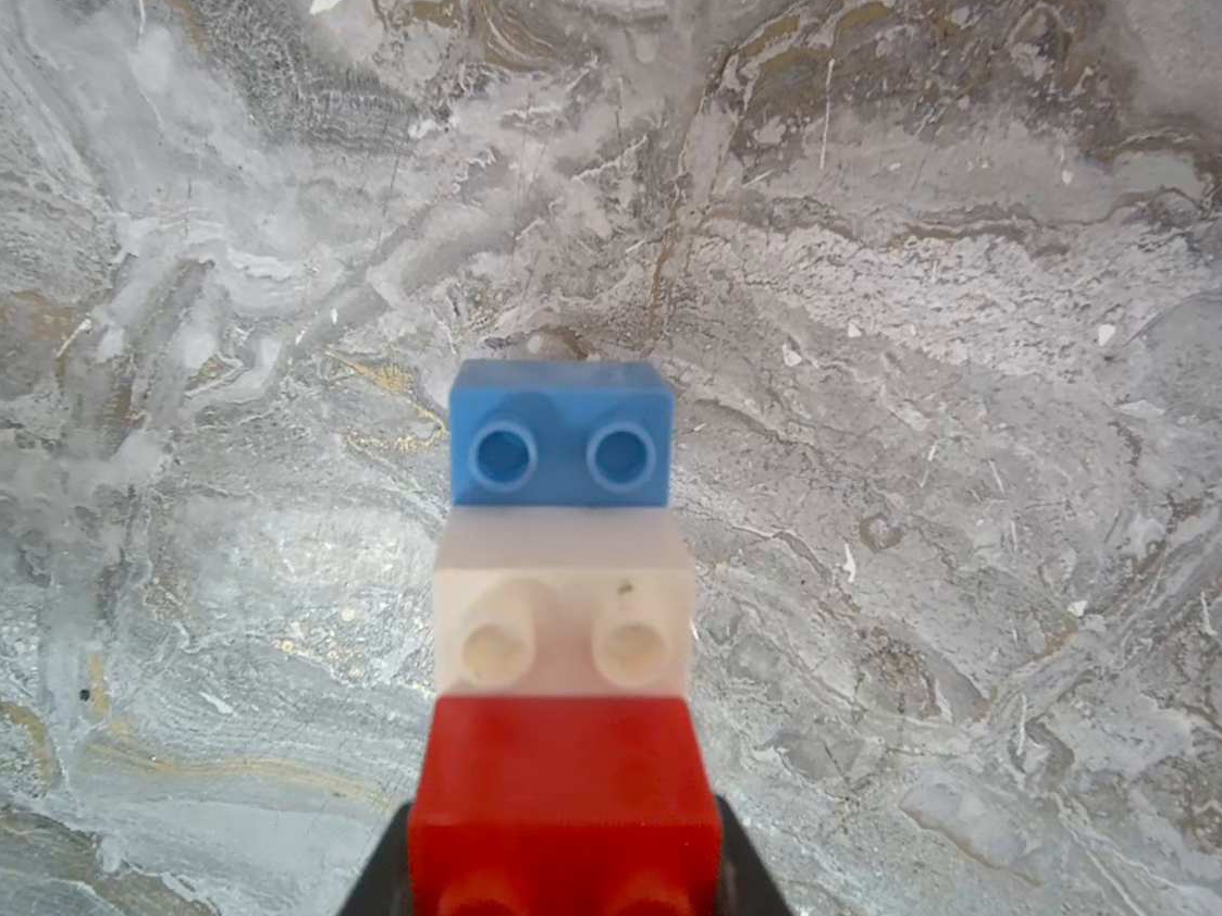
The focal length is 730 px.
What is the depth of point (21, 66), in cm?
18.9
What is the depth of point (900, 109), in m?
0.20
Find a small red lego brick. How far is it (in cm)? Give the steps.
Position in the image: (568, 832)
Edges: (414, 892), (714, 892)
Size in the image = 714 − 414 = 300 px
Actual size ≈ 3.1 cm
Distance = focal length × actual size ÷ size in the image = 730 × 3.1 ÷ 300 = 7.5 cm
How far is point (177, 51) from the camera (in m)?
0.19
